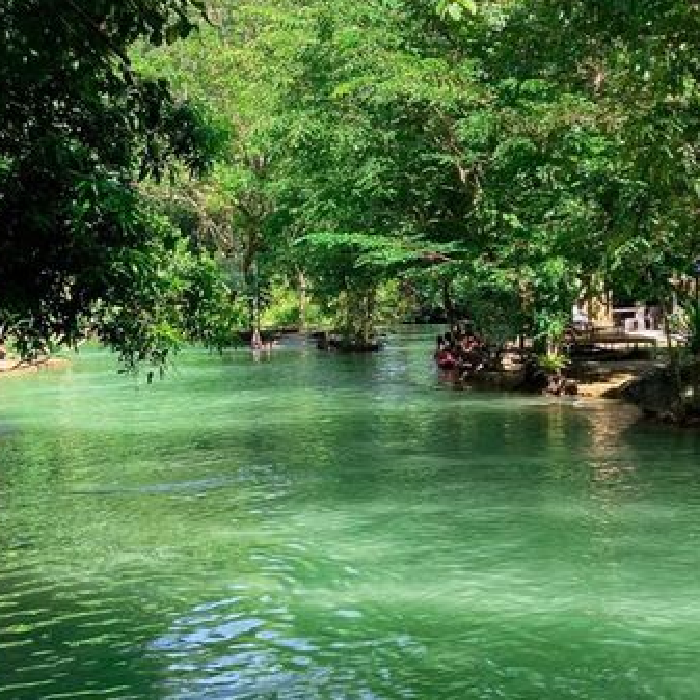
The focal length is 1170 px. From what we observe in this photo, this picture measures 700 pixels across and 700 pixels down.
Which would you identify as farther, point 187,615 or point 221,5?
point 221,5

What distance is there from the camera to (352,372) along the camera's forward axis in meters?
32.1

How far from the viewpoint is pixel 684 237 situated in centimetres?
1722

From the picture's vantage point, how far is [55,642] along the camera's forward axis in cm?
885

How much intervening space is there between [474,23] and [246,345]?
27.9 metres

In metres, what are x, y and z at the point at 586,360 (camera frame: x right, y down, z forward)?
(5.33, 0.22, 26.39)

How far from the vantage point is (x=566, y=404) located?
23.3 m

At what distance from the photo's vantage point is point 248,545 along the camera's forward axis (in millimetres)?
11821

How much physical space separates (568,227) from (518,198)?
3865 millimetres

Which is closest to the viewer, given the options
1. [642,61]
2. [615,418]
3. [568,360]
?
[642,61]

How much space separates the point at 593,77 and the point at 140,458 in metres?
11.0

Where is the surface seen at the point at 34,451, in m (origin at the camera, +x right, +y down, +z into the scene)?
(-5.11, 1.63, 19.26)

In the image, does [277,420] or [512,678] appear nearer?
[512,678]

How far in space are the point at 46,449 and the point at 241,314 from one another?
7289mm

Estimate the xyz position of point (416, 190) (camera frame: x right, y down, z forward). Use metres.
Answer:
(1.57, -3.79, 27.56)

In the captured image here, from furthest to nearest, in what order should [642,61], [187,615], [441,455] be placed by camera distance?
[441,455] > [642,61] > [187,615]

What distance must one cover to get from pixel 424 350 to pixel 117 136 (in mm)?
31210

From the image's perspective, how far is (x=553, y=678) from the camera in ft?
25.2

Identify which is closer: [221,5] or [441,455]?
[441,455]

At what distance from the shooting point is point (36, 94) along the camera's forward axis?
9.13 meters

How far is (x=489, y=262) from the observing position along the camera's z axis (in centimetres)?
2549

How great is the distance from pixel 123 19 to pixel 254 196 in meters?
38.5

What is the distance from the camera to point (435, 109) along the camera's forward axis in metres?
25.7
